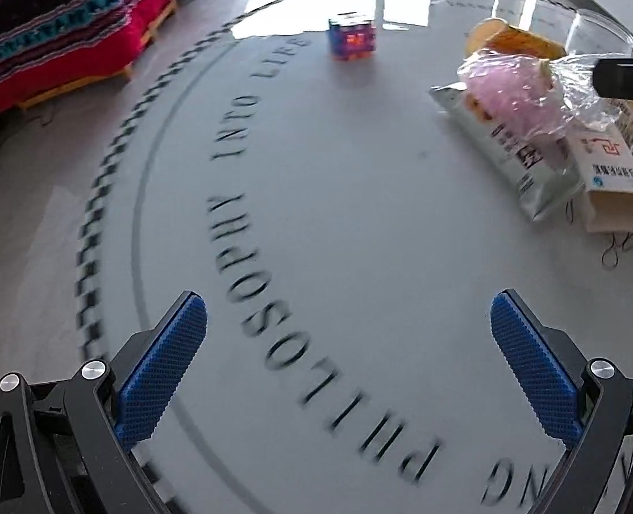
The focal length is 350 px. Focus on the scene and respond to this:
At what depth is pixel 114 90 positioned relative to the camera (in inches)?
43.12

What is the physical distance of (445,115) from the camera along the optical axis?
25.2 centimetres

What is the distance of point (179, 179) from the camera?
0.814 ft

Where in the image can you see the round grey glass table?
(327,206)

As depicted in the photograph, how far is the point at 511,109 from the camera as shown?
18.5cm

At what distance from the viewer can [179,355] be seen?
95 mm

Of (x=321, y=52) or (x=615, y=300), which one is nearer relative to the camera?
(x=615, y=300)

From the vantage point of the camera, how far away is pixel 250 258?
21.0 centimetres

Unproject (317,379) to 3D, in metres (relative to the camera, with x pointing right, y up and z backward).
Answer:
(0.000, -0.063, -0.173)

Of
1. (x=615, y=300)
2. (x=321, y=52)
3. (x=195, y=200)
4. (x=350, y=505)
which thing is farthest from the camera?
(x=321, y=52)

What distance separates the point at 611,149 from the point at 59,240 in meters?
1.114

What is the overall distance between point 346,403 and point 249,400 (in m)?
0.049

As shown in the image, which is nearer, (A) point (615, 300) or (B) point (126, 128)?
(A) point (615, 300)

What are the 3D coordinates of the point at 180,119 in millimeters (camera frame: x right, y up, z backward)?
(-126, 119, -284)

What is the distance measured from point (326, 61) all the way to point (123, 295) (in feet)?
0.898

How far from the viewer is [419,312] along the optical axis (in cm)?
18.3

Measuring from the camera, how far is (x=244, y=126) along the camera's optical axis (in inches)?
10.53

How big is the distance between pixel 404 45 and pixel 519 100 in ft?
0.595
